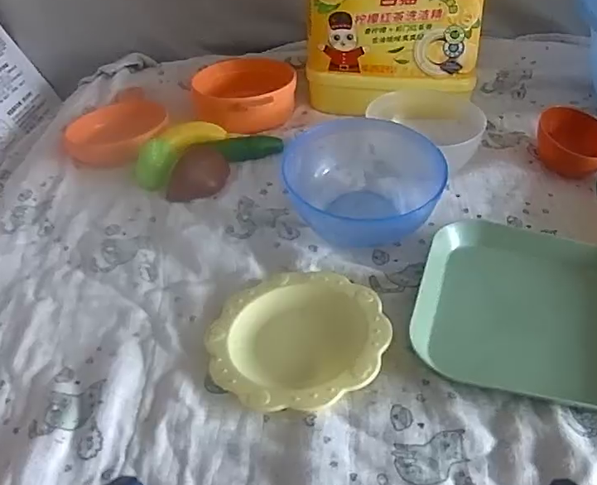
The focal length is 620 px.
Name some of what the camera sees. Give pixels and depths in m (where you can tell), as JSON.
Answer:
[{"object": "clear white bowl", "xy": [430, 124]}, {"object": "green square plate", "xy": [534, 317], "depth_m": 0.340}, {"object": "small dark orange bowl", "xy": [575, 141], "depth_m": 0.467}, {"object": "small yellow scalloped plate", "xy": [298, 340], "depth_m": 0.330}, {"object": "clear blue bowl", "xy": [364, 179]}]

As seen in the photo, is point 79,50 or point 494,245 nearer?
point 494,245

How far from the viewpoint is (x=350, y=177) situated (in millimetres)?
451

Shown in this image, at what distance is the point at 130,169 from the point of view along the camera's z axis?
1.584 feet

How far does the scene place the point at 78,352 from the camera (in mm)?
340

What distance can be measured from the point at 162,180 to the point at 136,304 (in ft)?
0.393

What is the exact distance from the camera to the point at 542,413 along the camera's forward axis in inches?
11.14

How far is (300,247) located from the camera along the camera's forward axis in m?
0.391

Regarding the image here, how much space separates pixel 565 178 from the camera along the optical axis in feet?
1.487

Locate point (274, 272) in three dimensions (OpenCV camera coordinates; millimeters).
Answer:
(-15, 18, 379)

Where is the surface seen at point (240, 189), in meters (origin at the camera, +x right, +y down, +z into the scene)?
(-0.043, -0.039, 0.454)

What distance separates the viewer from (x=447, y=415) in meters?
0.288

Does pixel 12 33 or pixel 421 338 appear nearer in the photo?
pixel 421 338

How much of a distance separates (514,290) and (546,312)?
24 mm

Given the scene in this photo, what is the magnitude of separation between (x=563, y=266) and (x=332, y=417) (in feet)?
0.622

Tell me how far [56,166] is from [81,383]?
0.809 feet

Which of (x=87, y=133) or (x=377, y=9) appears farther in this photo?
(x=87, y=133)

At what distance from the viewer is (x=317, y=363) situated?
0.314 m
